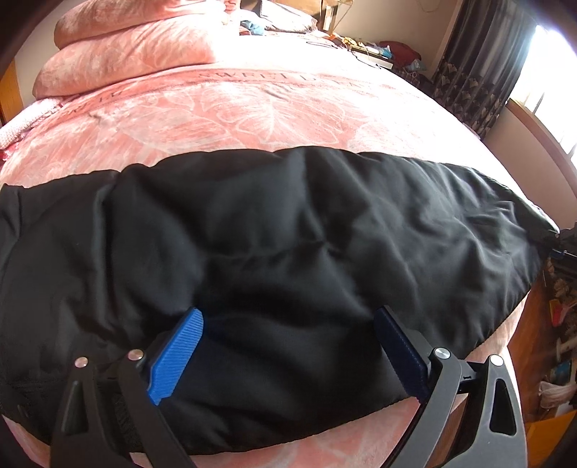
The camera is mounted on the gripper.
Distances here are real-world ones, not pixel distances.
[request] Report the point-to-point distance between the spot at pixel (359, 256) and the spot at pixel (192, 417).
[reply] 126mm
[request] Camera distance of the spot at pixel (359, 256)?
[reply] 124mm
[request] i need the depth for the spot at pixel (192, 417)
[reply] 74mm
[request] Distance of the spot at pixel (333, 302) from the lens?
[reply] 110mm
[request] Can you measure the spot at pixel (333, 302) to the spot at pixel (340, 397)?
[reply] 50mm
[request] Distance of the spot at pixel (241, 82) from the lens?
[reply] 308mm
